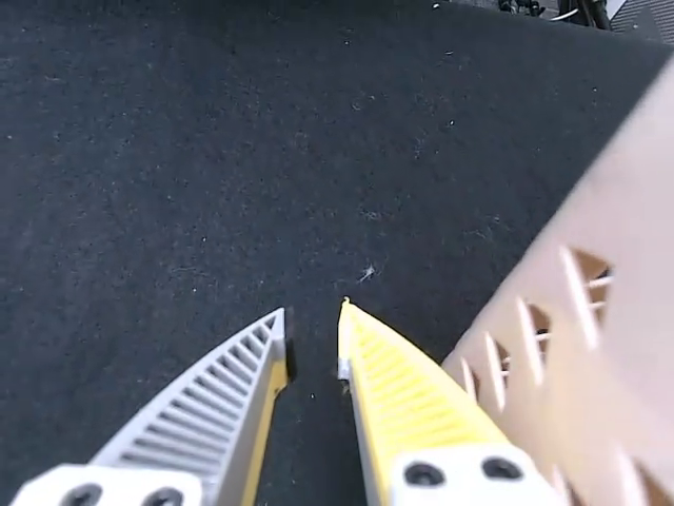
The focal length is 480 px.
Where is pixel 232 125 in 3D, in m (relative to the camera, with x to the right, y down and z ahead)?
(-0.043, -0.056, 0.221)

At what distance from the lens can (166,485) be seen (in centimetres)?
7.0

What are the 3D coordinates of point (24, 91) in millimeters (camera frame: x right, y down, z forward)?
(-135, -70, 216)

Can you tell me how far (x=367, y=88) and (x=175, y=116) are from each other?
0.094 meters

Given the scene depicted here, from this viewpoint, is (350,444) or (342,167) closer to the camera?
(350,444)

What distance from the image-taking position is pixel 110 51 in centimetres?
23.2

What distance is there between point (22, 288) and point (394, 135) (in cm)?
16.8

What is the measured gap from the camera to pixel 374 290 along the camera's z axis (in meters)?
0.193

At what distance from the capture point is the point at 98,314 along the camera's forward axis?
0.578 feet

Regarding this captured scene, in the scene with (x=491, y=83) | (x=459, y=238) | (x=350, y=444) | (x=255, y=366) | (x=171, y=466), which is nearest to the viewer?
(x=171, y=466)

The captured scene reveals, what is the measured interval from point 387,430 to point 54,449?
0.125m

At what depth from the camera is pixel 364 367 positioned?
0.106m

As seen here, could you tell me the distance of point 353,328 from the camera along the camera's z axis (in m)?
0.121

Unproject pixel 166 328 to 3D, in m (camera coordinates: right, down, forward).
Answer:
(-0.058, 0.030, 0.177)

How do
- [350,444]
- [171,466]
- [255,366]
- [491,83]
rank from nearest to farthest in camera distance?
[171,466]
[255,366]
[350,444]
[491,83]

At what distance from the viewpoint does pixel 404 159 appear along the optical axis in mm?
223

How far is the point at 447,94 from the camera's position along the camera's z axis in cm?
24.5

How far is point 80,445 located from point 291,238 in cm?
10.4

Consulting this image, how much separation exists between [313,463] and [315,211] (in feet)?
0.323

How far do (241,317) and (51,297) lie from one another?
70 millimetres

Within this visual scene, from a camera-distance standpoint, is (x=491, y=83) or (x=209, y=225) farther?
(x=491, y=83)

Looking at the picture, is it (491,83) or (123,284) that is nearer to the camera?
(123,284)

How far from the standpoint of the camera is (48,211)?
0.191 meters
